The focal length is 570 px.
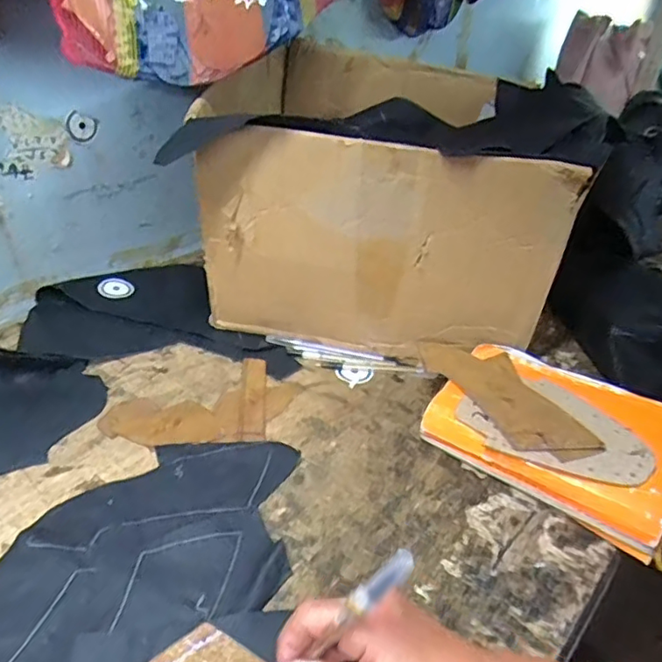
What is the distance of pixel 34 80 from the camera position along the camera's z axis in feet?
1.918

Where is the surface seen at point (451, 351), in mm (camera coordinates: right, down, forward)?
(118, 20, 564)

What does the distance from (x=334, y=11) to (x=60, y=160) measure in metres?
0.499

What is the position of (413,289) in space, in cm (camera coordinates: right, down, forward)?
(8.1, -4.1, 55.9)

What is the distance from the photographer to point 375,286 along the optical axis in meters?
0.574

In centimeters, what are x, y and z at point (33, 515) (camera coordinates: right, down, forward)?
(-22.8, 14.1, 44.0)

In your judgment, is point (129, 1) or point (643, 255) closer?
point (129, 1)

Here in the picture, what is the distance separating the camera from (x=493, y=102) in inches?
30.33

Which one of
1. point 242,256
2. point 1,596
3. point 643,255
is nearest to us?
point 1,596

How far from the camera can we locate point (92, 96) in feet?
2.083

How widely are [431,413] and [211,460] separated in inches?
7.76

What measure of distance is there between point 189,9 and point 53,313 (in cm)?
36.2

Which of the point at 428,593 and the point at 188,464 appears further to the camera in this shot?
the point at 188,464

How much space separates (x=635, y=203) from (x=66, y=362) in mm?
788

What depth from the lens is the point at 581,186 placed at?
494 mm

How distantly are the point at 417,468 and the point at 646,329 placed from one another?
284mm

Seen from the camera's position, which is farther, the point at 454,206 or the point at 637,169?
the point at 637,169

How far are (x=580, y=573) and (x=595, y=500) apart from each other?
55 mm

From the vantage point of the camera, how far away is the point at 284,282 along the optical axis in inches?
22.92

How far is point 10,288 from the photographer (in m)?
0.656

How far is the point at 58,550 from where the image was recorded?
1.340 feet

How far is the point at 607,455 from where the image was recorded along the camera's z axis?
45.4cm

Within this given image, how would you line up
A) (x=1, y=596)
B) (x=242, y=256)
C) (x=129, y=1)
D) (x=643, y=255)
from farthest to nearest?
1. (x=643, y=255)
2. (x=242, y=256)
3. (x=129, y=1)
4. (x=1, y=596)
